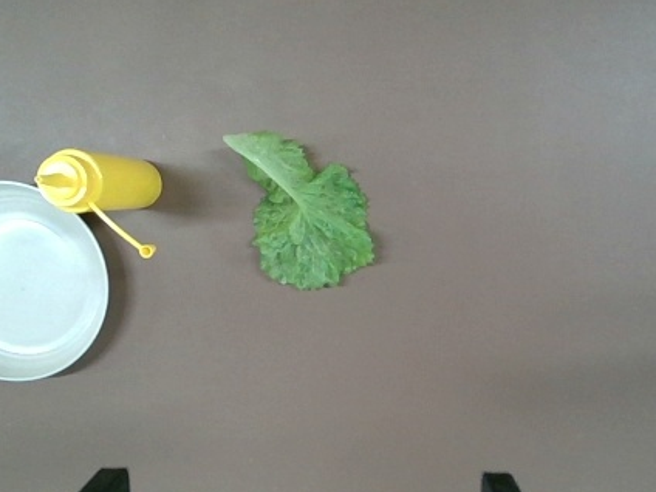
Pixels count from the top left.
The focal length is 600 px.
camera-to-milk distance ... not in frame
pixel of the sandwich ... no sandwich visible
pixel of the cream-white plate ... column 10, row 283
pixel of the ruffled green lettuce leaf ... column 305, row 215
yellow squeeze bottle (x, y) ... column 102, row 181
